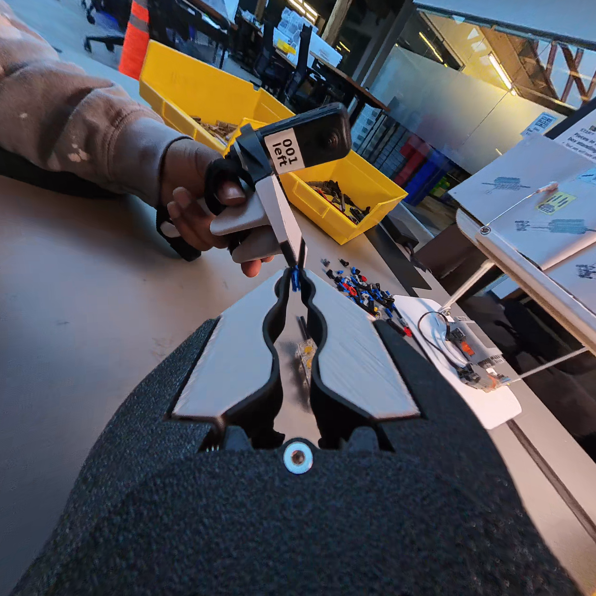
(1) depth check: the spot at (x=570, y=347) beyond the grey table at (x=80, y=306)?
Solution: Yes
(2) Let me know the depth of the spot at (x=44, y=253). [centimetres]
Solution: 20.2cm or so.
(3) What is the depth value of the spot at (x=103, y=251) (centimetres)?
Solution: It's about 22.9cm away.
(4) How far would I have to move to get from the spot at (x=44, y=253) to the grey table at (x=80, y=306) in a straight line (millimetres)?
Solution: They're about 61mm apart.
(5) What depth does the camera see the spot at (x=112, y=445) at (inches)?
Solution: It's 2.3in away.
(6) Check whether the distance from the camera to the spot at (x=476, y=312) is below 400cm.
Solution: Yes
